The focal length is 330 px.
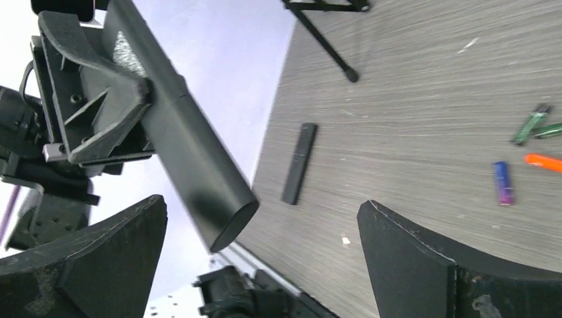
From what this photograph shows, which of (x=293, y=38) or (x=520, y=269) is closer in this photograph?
(x=520, y=269)

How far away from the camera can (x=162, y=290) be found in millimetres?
747

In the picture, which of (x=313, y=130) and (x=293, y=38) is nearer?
(x=313, y=130)

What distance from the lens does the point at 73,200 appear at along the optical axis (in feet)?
0.953

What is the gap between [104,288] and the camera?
92 millimetres

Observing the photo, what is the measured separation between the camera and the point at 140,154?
0.227 metres

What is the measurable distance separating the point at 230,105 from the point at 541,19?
0.579m

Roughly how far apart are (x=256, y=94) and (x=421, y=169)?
493 mm

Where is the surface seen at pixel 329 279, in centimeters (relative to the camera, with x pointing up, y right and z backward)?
(-17.7, 7.1, -48.2)

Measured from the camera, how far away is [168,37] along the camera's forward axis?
691mm

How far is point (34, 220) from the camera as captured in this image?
0.919 ft

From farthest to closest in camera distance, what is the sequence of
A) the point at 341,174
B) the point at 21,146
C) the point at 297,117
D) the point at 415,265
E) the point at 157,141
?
the point at 297,117, the point at 341,174, the point at 21,146, the point at 157,141, the point at 415,265

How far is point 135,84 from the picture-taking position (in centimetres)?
15.7

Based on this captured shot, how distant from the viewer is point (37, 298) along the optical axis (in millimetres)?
64

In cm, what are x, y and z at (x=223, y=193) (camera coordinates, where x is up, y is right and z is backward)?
(-1.4, -2.2, -12.8)

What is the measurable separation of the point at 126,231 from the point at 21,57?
645mm

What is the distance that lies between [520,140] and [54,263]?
1.244 ft

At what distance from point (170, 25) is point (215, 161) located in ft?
2.157

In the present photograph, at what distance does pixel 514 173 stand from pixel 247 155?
1.856ft

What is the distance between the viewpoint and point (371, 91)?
1.694ft

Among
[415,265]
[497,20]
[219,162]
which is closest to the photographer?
[415,265]

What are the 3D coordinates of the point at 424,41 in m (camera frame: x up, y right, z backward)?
(0.159, 0.193, -0.458)

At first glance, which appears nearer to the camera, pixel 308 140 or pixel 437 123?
pixel 437 123
